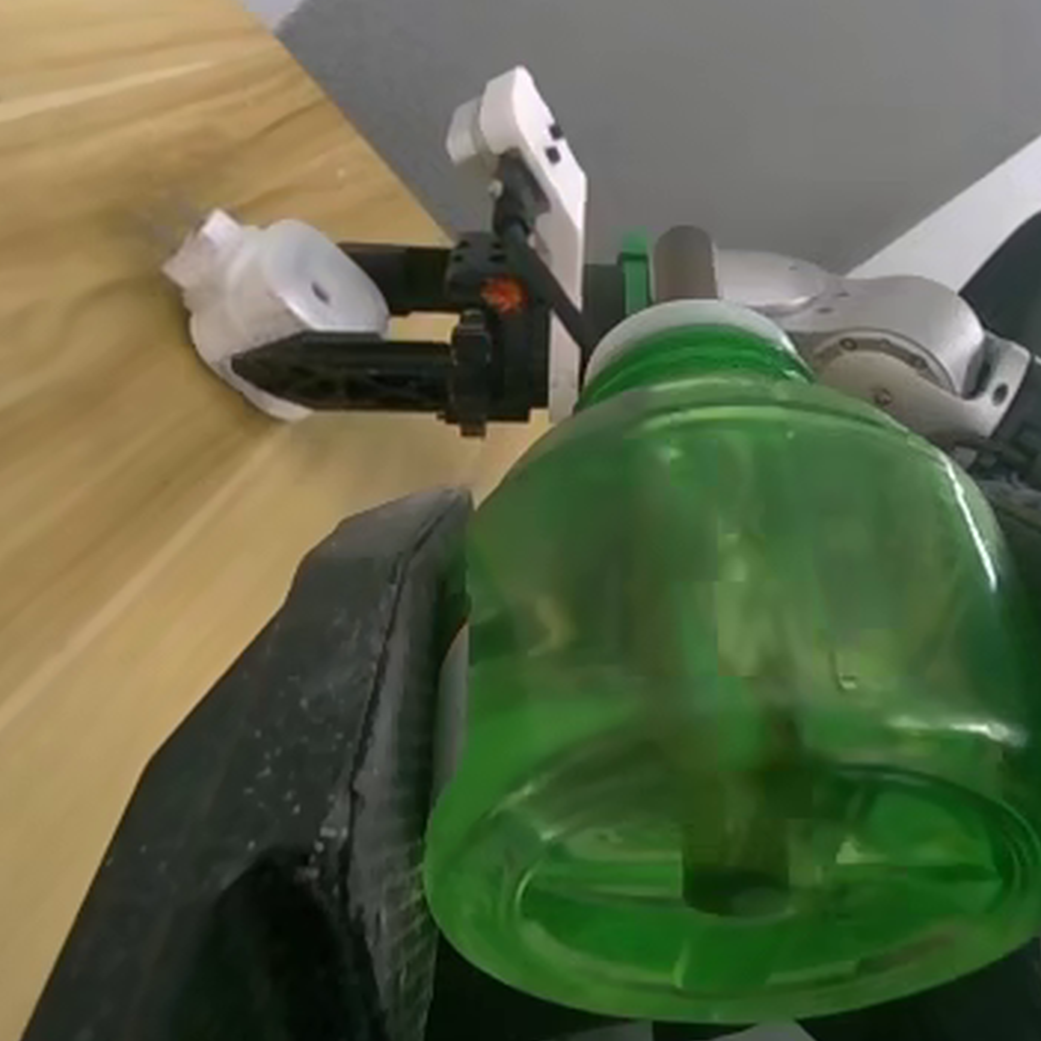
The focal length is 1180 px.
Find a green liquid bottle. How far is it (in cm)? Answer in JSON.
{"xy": [745, 648], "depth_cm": 6.6}
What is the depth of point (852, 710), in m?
0.064
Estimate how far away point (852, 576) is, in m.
0.071
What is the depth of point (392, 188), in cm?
59.9
